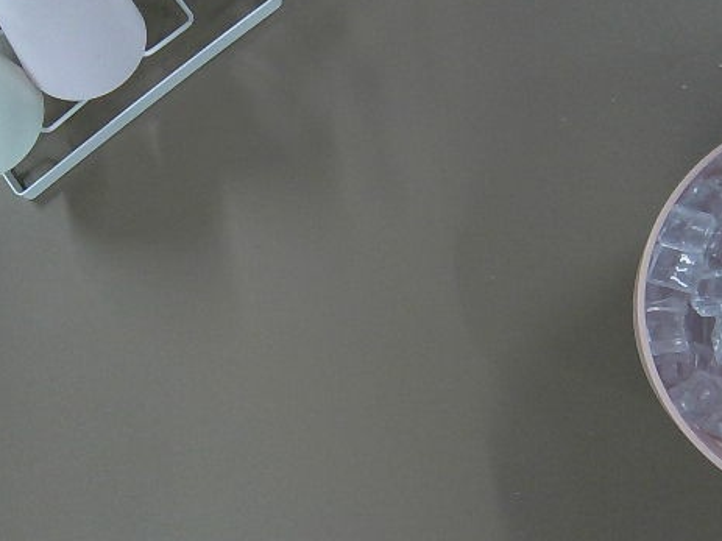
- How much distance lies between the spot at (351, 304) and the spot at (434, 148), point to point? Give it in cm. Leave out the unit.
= 11.5
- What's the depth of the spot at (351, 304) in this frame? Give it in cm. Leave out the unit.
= 47.7
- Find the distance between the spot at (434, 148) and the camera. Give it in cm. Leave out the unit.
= 48.4
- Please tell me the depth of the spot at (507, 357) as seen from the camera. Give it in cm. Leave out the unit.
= 46.4
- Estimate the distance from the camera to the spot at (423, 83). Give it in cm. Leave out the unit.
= 48.9
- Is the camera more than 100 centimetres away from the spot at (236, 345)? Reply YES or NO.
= NO
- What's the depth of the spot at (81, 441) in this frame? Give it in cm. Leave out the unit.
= 48.2
